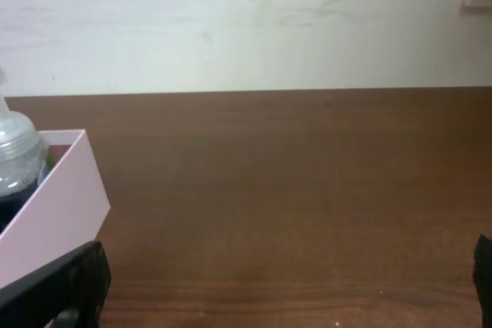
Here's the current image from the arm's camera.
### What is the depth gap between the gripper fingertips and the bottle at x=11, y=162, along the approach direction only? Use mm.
149 mm

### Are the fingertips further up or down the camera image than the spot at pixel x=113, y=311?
up

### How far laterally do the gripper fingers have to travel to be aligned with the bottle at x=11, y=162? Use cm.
19.5 cm to the left

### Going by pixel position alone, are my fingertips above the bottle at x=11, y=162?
no

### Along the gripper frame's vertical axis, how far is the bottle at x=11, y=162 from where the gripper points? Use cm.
5.6 cm down

